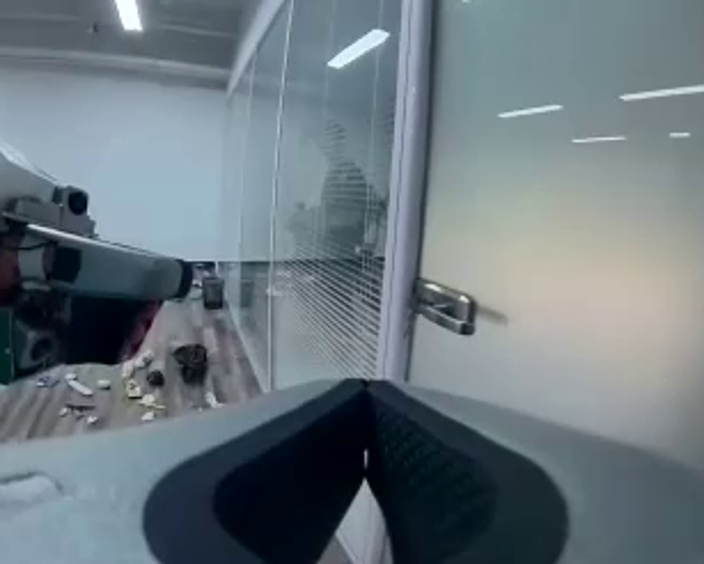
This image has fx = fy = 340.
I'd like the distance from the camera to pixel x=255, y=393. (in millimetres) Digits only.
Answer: 2059
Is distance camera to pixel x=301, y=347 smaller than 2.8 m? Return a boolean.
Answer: true
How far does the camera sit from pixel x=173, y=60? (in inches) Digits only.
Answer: 145.4
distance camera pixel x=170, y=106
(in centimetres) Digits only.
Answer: 406.4
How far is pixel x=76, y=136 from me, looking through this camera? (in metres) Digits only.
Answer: 3.747
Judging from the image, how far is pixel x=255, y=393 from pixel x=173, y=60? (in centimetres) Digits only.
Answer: 428.1
